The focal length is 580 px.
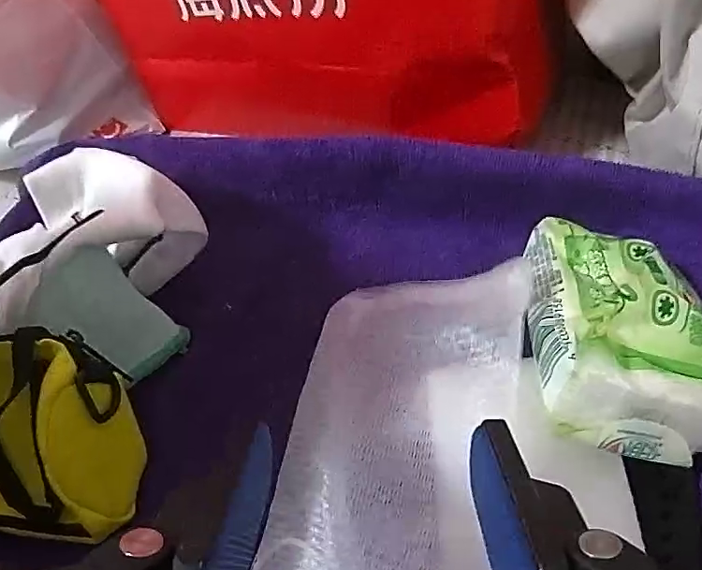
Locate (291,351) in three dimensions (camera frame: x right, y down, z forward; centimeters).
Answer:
(-2.2, 2.5, 21.2)

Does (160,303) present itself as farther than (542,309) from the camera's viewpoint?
Yes

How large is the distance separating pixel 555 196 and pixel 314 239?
99 mm

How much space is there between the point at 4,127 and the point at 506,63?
0.957 feet

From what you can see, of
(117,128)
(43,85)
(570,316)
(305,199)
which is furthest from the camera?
(117,128)

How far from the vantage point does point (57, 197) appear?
0.684ft

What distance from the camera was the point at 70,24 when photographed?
0.957ft

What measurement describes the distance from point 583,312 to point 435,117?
13.0cm

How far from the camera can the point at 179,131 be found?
33.3 centimetres

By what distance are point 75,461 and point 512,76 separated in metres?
0.211

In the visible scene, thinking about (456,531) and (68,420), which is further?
(68,420)

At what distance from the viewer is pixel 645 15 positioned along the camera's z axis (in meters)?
0.182

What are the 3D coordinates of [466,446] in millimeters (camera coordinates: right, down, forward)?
(31, 44, 149)

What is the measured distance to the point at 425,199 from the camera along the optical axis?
22.4cm

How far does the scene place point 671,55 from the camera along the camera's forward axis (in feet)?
0.596

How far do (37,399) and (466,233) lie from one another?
0.168 m

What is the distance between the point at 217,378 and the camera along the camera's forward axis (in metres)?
0.210

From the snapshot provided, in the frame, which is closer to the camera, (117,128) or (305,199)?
(305,199)

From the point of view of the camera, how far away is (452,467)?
0.485 ft

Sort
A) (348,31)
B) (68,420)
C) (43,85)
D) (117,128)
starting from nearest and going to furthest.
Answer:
(68,420) → (348,31) → (43,85) → (117,128)

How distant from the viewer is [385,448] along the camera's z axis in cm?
16.0

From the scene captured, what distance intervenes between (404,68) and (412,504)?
6.54 inches

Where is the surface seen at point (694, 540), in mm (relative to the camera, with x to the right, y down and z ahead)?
(93, 69, 125)
